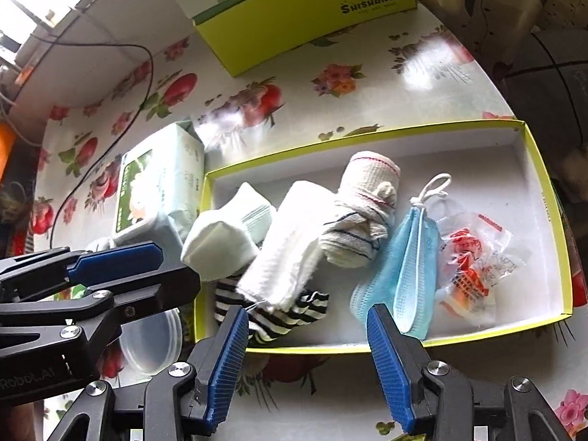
Seen by the camera, which item is not farther left, the white sock at (222, 241) or the red-printed plastic packet at (473, 269)?
the red-printed plastic packet
Which thirds line could the blue face mask reach without crossing the centre of the frame: right or left?
right
If the robot pushed the red-printed plastic packet at (473, 269) sideways toward the black-and-white striped sock at (288, 315), would it push to the right or left, as seen by the camera?
left
Sliding the yellow-rimmed white tray at (536, 161) straight sideways out of the frame, which way is the longer trip, left or right?
left
If this photo were flipped left-to-right, would the blue face mask appear to the right or left of the white sock at (222, 241)?
left
